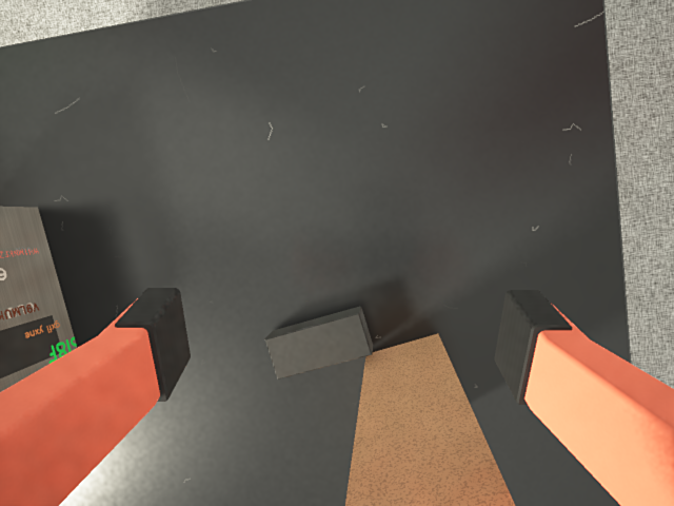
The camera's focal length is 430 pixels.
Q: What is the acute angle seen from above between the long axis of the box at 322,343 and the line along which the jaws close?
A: 17°
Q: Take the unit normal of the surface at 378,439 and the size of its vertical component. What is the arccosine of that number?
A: 90°
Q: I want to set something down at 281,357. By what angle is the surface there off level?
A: 0°
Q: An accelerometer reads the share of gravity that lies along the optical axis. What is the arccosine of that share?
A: 8°
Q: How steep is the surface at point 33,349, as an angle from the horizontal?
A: 90°
